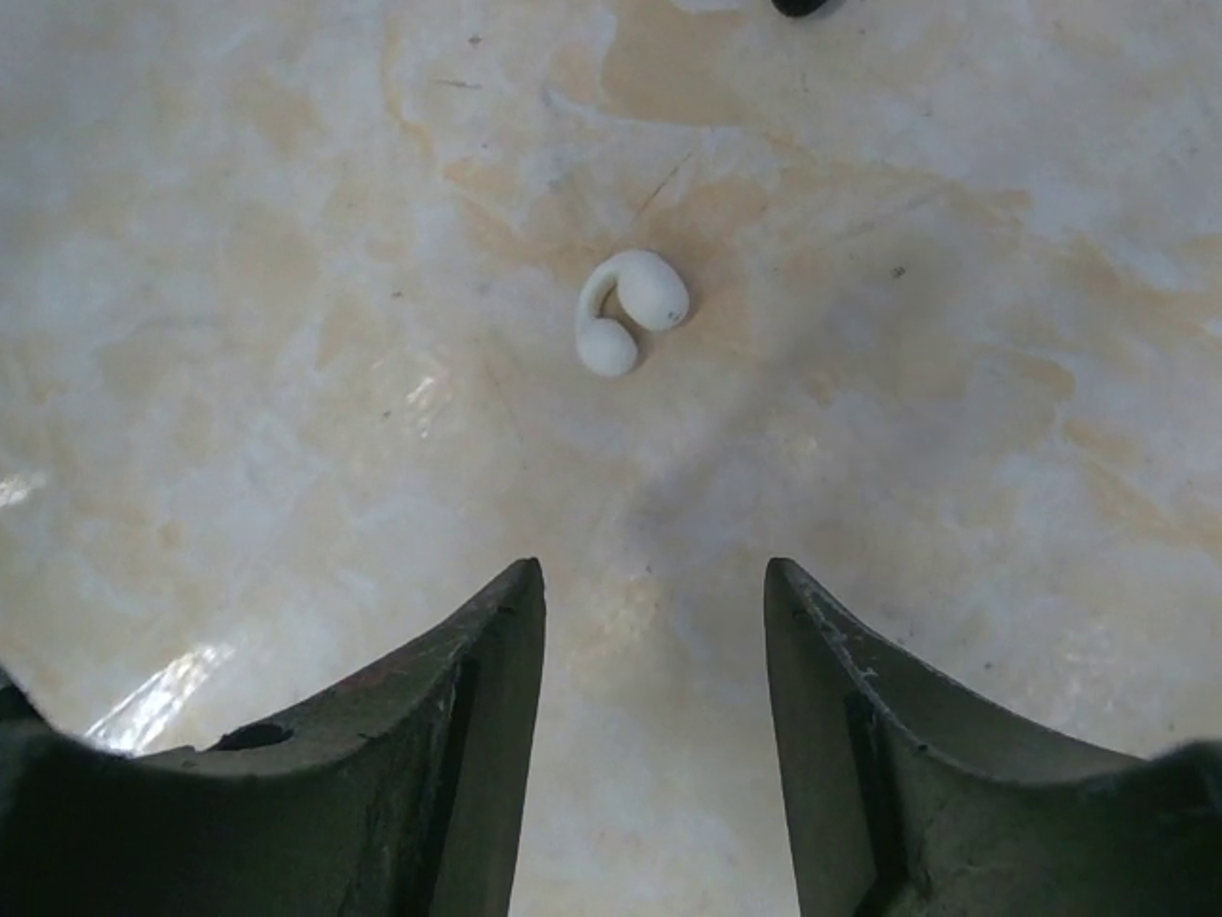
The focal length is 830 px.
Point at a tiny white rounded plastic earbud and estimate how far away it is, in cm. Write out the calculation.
Location: (632, 272)
Opposite edges: (576, 352), (669, 266)
Apparent size = √((669 − 576)² + (352 − 266)²) = 127 px
True size ≈ 2.8 cm
Depth = focal length × true size / apparent size = 830 × 2.8 / 127 = 18.3 cm
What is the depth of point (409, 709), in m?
0.08
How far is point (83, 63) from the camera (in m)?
0.21
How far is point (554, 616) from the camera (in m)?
0.19
